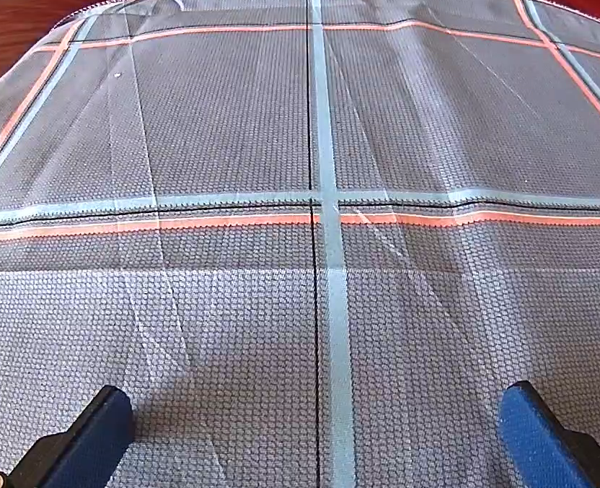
Query: closer one? pixel x=245, y=15 / pixel x=253, y=429
Result: pixel x=253, y=429
Query: Tell me the distance from the viewpoint to pixel x=189, y=3. [centimetres]
Result: 28 cm
Query: How far is pixel x=530, y=3 from where the picture was taken? [centimetres]
Result: 29 cm
Query: Compute the depth of pixel x=92, y=240 in camera coordinates. [centimetres]
Result: 15 cm
